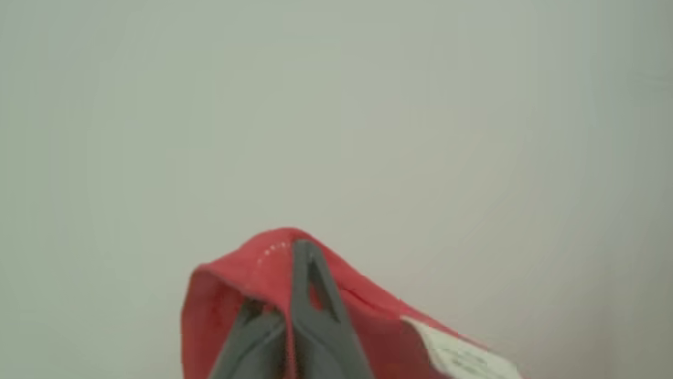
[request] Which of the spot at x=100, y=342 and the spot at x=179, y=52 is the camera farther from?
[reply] the spot at x=179, y=52
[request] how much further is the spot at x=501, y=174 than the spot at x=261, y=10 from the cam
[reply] 159 mm
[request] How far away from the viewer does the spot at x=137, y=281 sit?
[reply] 225 mm
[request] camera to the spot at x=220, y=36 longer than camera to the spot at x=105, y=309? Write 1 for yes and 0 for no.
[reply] 1
